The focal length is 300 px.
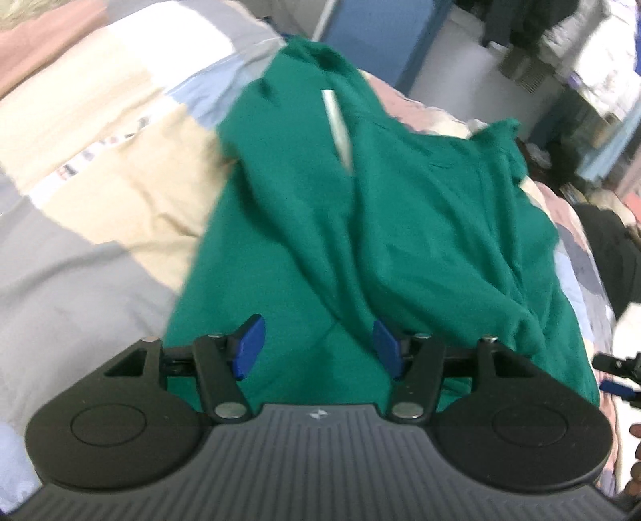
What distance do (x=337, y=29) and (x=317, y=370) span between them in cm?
142.7

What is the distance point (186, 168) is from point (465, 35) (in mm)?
2363

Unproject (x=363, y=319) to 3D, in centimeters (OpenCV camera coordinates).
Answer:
(3.0, 5.1, 21.6)

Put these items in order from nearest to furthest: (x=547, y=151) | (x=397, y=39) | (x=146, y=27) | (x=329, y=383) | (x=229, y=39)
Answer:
(x=329, y=383), (x=146, y=27), (x=229, y=39), (x=397, y=39), (x=547, y=151)

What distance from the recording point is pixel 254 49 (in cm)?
46.5

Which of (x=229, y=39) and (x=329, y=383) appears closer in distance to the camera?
(x=329, y=383)

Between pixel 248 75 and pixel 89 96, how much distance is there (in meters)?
0.27

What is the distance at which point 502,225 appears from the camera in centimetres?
34.2

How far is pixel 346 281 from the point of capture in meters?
0.23

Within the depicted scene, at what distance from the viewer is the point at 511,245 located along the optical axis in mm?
327

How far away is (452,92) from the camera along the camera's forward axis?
2.01 meters

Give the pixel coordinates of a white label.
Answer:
[337, 124]

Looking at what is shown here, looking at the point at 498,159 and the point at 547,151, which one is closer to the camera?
the point at 498,159

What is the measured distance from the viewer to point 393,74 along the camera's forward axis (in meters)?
1.21

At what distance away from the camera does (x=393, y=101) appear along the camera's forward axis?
0.65m

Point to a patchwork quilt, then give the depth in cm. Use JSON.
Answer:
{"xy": [100, 168], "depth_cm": 23.2}

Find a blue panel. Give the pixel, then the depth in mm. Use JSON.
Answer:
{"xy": [377, 40], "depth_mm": 1111}

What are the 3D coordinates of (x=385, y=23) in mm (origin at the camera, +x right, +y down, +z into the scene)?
(287, -1033, 1047)

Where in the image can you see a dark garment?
(613, 249)

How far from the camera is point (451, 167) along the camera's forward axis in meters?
0.38

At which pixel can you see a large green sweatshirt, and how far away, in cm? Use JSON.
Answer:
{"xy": [401, 225], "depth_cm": 25.7}

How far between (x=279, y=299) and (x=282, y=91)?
0.23 metres
